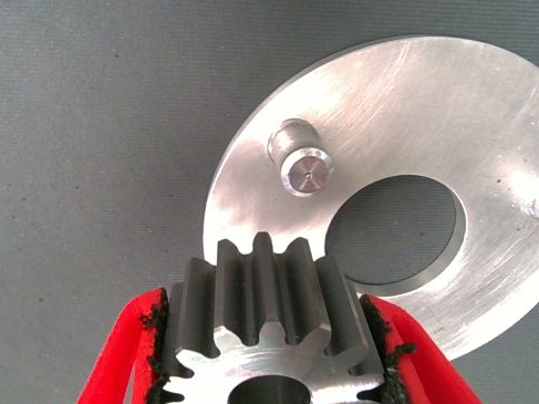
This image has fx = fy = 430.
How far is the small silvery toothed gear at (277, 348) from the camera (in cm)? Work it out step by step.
Physical size ≈ 3.9 cm
Opposite edges: (164, 344), (376, 352)
Apparent size = √((376 - 164)² + (352 - 344)²) = 212 px
Distance from the camera = focal length · physical size / apparent size = 430 · 3.9 / 212 = 7.9 cm
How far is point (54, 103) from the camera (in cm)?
13.6
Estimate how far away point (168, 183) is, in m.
0.148
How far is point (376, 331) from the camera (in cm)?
8.0
